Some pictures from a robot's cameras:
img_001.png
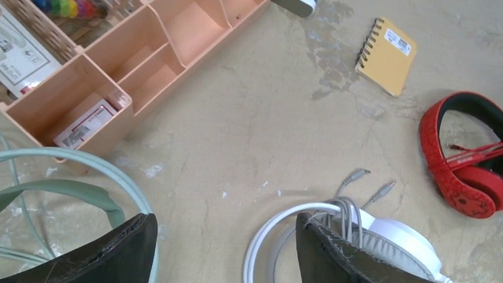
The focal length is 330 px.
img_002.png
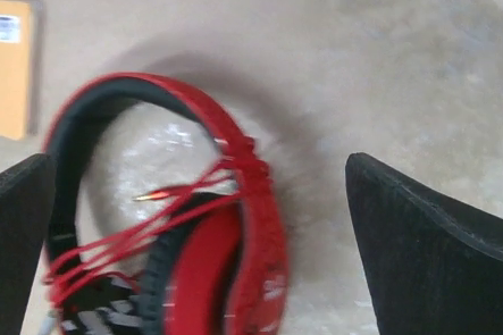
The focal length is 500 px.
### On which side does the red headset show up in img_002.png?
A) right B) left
B) left

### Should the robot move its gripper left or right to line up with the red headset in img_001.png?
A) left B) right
B) right

